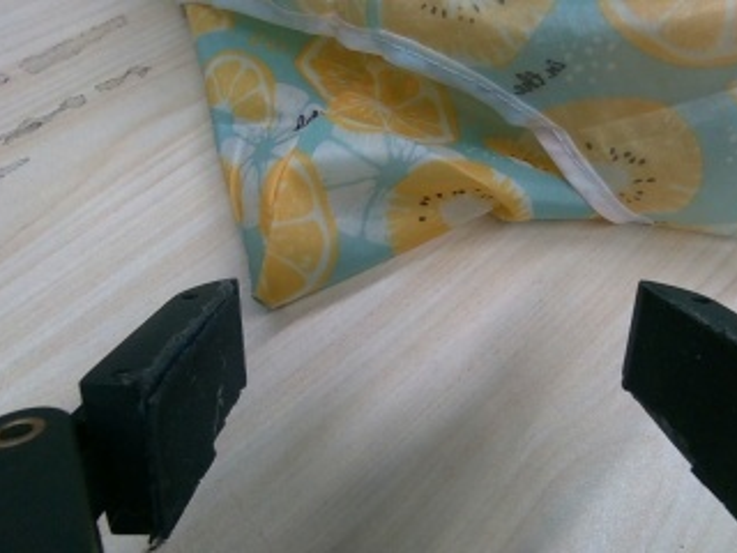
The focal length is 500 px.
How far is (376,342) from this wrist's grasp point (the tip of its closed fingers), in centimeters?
2.9

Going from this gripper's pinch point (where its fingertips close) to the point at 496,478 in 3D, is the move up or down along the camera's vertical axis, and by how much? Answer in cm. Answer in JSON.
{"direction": "down", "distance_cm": 4.3}

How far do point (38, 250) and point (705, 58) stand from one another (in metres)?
0.174

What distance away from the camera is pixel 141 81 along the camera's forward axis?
172mm

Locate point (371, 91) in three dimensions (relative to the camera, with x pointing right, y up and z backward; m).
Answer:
(0.001, 0.054, -0.146)

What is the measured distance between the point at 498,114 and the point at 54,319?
129 millimetres

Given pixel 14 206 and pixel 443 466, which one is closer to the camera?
pixel 443 466

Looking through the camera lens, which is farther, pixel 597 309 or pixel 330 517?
pixel 597 309

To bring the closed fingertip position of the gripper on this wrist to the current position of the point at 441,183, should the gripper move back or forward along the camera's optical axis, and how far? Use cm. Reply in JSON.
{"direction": "forward", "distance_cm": 1.9}

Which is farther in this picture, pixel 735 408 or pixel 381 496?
pixel 381 496

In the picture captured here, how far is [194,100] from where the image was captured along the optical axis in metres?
0.169

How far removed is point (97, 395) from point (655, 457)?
129 millimetres

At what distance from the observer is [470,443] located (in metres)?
0.126

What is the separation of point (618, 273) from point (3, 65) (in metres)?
0.212

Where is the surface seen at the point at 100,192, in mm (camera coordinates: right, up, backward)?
(-80, 25, -153)

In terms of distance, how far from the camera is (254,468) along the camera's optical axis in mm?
123

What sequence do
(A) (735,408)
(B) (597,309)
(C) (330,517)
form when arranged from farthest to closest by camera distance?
1. (B) (597,309)
2. (C) (330,517)
3. (A) (735,408)

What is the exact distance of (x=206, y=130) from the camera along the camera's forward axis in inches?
6.46

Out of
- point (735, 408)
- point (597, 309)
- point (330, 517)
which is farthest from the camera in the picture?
point (597, 309)

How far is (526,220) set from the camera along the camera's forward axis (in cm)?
13.9

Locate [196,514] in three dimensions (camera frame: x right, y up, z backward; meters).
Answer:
(-0.040, -0.056, -0.118)

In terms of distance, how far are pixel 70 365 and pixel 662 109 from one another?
0.159 metres

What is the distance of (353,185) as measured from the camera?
128 millimetres

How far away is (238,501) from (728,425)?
0.335 ft

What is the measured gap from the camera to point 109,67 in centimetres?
17.4

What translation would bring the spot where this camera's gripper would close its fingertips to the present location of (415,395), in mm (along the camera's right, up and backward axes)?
(-2, -24, -18)

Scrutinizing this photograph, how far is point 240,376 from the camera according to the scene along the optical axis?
95 millimetres
